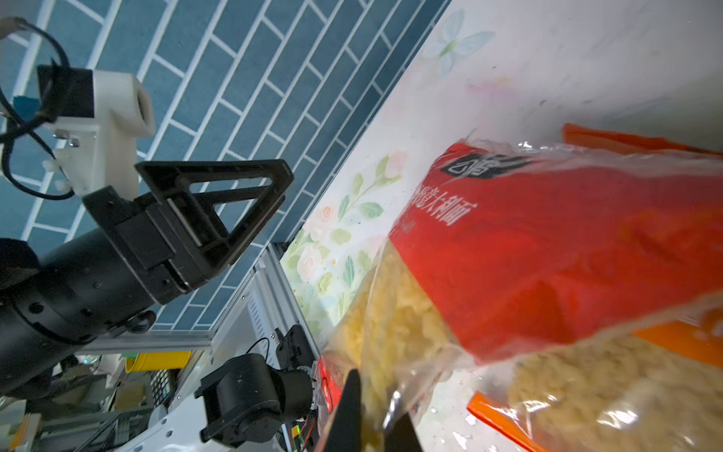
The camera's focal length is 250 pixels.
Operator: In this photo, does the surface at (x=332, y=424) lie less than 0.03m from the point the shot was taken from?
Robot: No
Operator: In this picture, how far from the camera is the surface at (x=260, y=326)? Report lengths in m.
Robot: Around 0.519m
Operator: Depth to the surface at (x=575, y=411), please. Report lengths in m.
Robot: Around 0.196m
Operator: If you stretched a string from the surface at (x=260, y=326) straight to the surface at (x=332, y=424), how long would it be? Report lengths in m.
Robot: Around 0.518m
